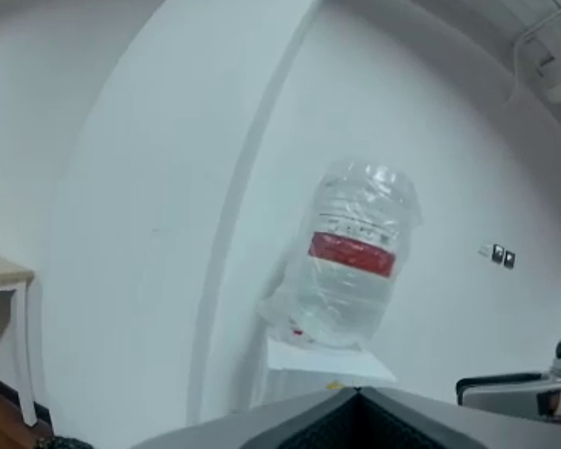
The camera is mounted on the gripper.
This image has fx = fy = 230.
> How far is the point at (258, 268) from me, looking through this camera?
0.836 meters.
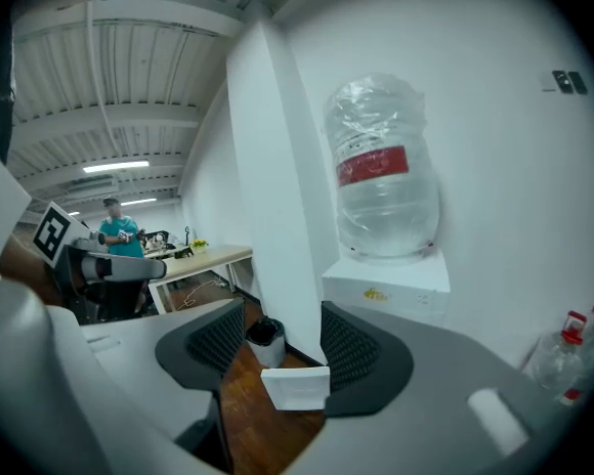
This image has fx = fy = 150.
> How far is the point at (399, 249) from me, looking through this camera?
0.341 meters.
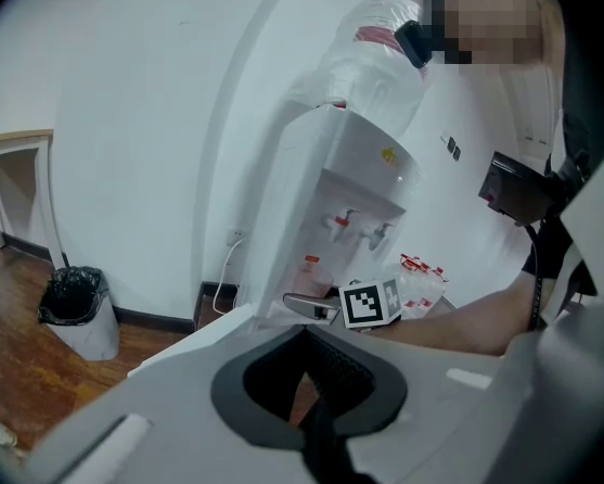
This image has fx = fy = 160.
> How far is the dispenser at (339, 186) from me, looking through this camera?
0.271 meters.
